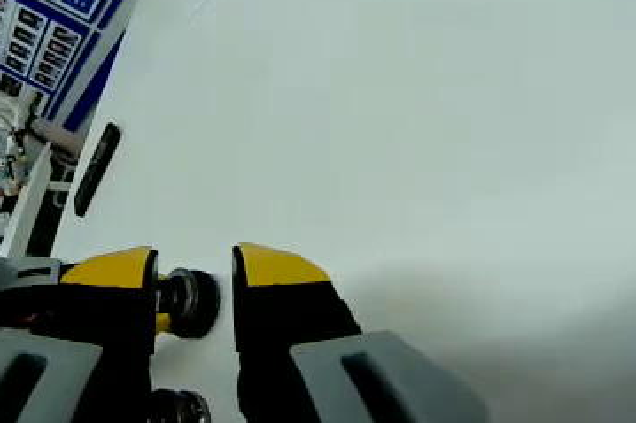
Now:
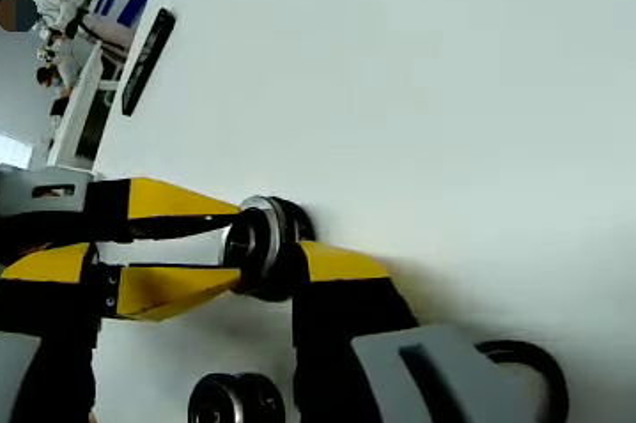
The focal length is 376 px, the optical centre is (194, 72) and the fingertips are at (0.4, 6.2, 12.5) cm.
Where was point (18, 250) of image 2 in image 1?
[9, 318]
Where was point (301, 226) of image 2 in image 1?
[209, 289]
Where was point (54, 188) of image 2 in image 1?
[33, 271]
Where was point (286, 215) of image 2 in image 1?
[198, 281]
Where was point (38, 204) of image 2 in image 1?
[22, 282]
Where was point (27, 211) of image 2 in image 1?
[14, 287]
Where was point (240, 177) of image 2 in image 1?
[171, 258]
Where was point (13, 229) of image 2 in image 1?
[2, 301]
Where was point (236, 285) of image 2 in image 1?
[168, 327]
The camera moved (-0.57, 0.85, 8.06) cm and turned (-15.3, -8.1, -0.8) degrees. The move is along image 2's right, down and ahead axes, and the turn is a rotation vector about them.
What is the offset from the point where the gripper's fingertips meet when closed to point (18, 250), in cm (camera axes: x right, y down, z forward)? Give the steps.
In image 1: (9, 318)
Lens distortion: too large to triangulate
Depth ≈ 16.1 cm
Right of the camera ≈ -9.0 cm
Down from the camera ≈ 9.1 cm
From the fingertips = (right, down, depth) − fingertips = (-9.0, 9.1, 16.1) − (0.4, 6.2, 12.5) = (-9.4, 2.9, 3.6) cm
Between the fingers? no
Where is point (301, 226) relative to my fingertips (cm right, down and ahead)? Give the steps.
In image 1: (209, 289)
Lens distortion: too large to triangulate
Depth ≈ 13.1 cm
Right of the camera ≈ 4.1 cm
Down from the camera ≈ 5.9 cm
From the fingertips = (right, down, depth) − fingertips = (4.1, 5.9, 13.1) − (0.4, 6.2, 12.5) = (3.7, -0.3, 0.6) cm
Between the fingers? maybe
